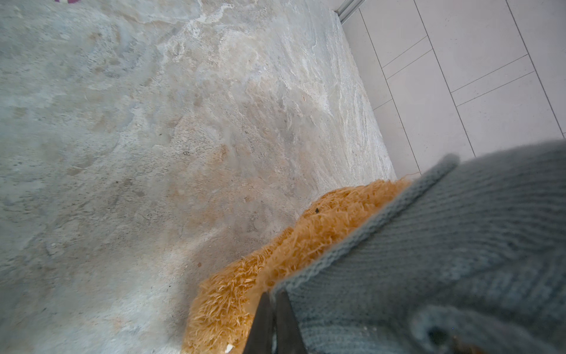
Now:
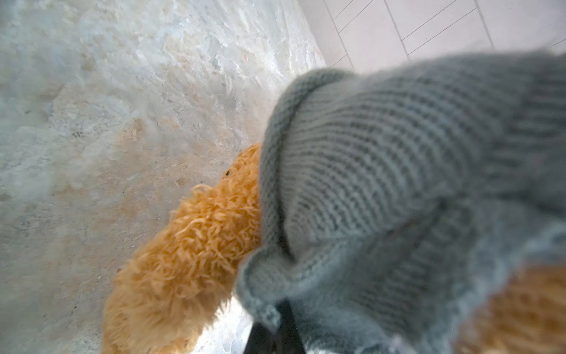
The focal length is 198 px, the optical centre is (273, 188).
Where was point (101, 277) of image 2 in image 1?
[187, 266]
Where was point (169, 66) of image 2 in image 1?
[249, 104]
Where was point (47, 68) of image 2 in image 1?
[174, 103]
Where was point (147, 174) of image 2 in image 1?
[225, 190]
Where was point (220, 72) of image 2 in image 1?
[284, 110]
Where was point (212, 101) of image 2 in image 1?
[276, 135]
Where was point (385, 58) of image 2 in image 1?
[431, 106]
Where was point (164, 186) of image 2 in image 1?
[236, 201]
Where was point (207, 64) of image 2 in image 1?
[275, 104]
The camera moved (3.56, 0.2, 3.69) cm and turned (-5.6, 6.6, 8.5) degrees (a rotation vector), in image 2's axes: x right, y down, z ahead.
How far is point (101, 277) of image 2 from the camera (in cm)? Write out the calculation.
Same point in image 1: (187, 266)
Lens distortion: small, but non-square pixels can throw off triangulation
Estimated depth ~ 14.8 cm
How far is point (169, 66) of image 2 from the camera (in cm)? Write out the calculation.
Same point in image 1: (249, 104)
Lens distortion: small, but non-square pixels can throw off triangulation
Estimated depth ~ 23.3 cm
